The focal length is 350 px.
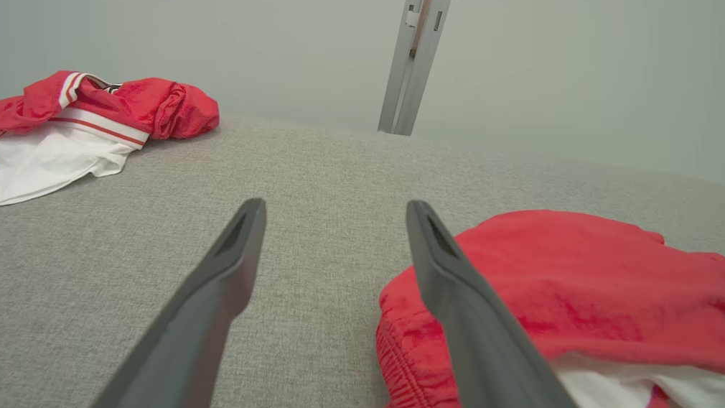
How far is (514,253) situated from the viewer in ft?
0.792

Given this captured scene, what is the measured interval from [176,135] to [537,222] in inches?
13.14

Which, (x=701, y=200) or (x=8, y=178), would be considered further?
(x=701, y=200)

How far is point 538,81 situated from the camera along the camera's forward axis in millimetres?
755

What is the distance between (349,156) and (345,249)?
15.1 centimetres

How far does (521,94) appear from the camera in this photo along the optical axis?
2.519ft

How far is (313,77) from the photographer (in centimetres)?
71.6

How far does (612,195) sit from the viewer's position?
0.425m

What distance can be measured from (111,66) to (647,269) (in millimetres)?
876

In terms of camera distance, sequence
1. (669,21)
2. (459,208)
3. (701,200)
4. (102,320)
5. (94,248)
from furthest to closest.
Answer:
1. (669,21)
2. (701,200)
3. (459,208)
4. (94,248)
5. (102,320)

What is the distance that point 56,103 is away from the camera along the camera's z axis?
0.271 metres

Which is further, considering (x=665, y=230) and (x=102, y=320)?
(x=665, y=230)

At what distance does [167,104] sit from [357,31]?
0.469 m

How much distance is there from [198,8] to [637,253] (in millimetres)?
735

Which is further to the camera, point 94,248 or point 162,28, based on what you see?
point 162,28

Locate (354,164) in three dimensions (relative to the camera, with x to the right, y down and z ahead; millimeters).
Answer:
(-7, -41, 366)

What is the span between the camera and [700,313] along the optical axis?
21.5 centimetres

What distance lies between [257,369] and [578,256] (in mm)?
212

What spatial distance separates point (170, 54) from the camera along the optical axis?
658mm

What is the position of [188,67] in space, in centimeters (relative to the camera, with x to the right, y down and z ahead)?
(-35.4, -28.2, 67.6)

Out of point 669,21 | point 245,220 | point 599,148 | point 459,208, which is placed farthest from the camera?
point 599,148

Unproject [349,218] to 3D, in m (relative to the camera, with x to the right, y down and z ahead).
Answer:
(-0.010, 0.011, 0.288)

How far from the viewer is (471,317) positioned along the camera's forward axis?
0.235ft
